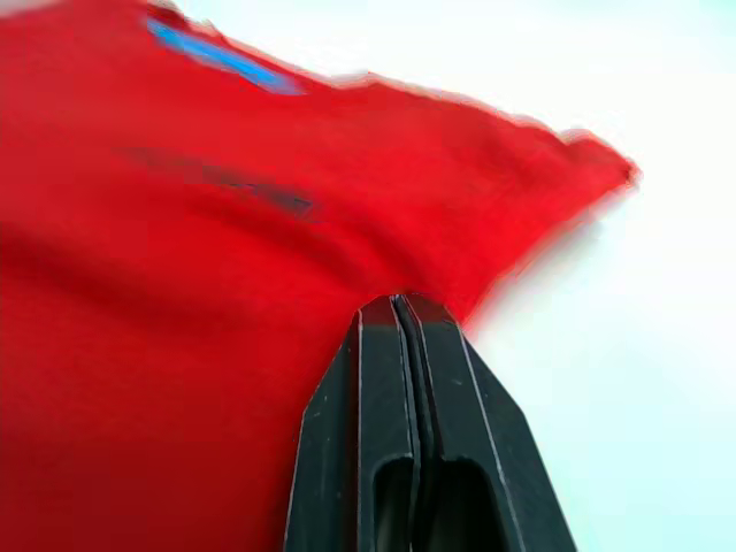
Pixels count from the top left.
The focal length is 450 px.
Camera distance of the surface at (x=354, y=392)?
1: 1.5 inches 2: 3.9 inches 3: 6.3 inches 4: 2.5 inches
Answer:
4: 2.5 inches
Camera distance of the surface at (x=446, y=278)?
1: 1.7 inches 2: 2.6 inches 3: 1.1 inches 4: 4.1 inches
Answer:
4: 4.1 inches
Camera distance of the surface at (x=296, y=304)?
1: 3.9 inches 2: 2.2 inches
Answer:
1: 3.9 inches
